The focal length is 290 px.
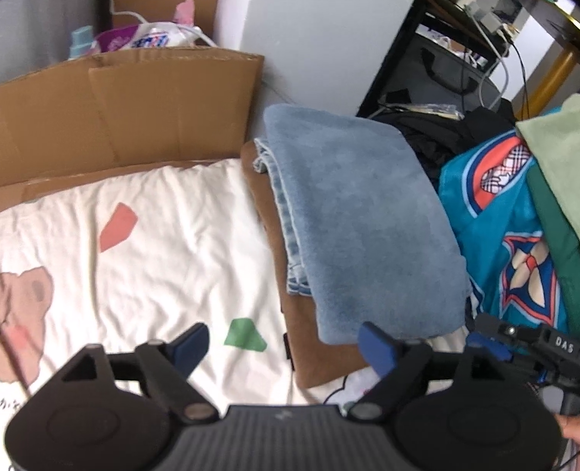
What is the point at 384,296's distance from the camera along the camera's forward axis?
0.232m

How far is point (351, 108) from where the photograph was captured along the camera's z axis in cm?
45.1

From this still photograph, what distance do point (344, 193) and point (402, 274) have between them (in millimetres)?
96

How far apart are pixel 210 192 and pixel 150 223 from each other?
95 millimetres

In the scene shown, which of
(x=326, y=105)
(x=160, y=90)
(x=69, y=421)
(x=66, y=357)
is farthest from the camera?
(x=326, y=105)

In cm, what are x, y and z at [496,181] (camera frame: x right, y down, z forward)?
(29.1, -8.2, 32.0)

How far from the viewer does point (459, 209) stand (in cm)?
37.1

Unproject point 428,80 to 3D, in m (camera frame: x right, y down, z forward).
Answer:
(0.328, -0.377, 0.548)

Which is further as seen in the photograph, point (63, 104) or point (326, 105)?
point (326, 105)

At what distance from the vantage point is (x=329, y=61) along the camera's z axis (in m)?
0.360

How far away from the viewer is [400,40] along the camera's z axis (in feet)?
1.536

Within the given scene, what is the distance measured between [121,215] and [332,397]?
0.365 m

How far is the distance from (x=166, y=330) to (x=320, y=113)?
314 millimetres

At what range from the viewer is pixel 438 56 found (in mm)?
516

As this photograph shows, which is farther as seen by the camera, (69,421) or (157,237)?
(157,237)

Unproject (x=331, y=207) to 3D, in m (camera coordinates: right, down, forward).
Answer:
(0.037, -0.026, 0.258)

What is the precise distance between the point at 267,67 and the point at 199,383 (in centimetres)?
40.9

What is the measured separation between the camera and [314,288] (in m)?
0.220

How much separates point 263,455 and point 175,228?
35.5 centimetres

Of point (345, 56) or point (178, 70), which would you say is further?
point (345, 56)

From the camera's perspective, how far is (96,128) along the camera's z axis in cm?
33.0

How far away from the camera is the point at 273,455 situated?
0.042 meters

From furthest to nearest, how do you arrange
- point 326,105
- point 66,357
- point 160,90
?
1. point 326,105
2. point 160,90
3. point 66,357
